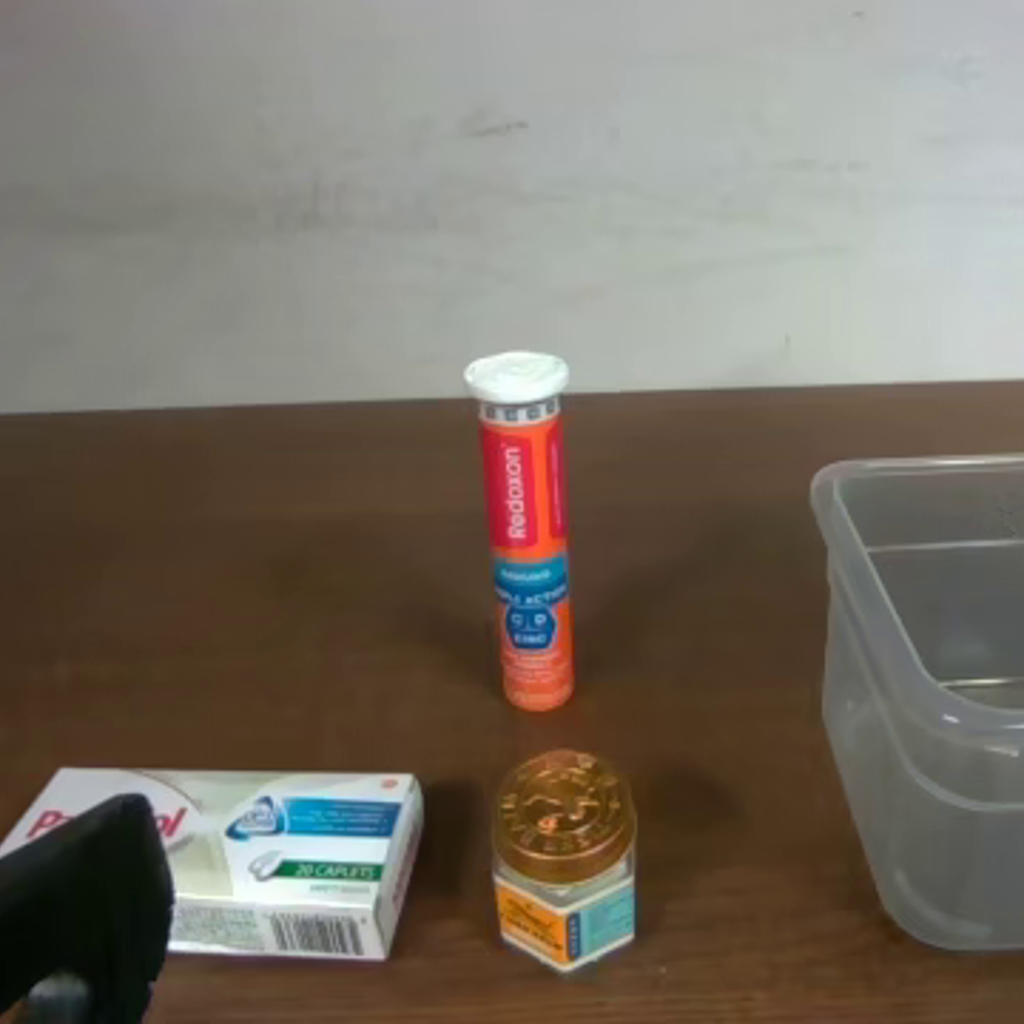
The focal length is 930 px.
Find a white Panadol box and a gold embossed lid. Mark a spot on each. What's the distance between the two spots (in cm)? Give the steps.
White Panadol box: at (288, 843), depth ~ 26.6 cm
Gold embossed lid: at (567, 823), depth ~ 24.6 cm
Offset in the image plane ~ 8.3 cm
Depth offset = 26.6 - 24.6 = 2.0 cm
Straight-line distance = sqrt(offset in the image plane**2 + depth offset**2) = sqrt(8.3**2 + 2.0**2) = 8.5 cm
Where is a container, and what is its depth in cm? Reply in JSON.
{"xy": [516, 379], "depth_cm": 29.0}
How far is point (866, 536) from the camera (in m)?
0.324
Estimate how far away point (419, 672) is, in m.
0.376
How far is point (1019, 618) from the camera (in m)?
0.348
